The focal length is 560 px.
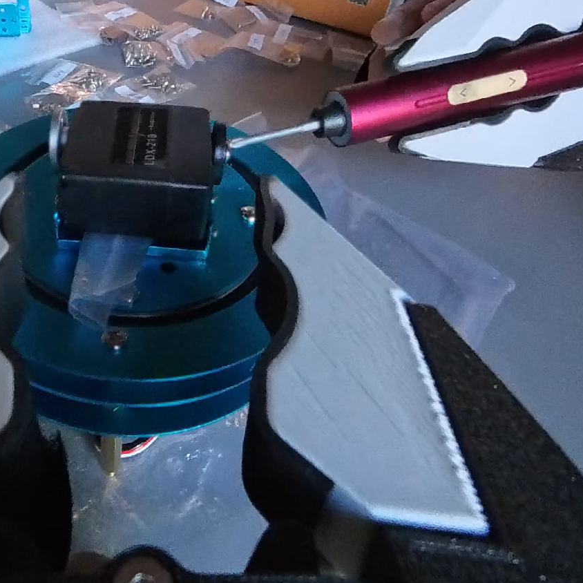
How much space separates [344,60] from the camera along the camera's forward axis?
0.422 m

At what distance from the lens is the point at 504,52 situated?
8.48 inches

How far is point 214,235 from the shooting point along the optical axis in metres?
0.164

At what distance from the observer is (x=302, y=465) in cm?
7.3

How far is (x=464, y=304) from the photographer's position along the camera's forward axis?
28.0 centimetres

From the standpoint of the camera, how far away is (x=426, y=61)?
196mm

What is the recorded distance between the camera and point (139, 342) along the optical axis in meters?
0.135

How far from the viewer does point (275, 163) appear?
19.6cm
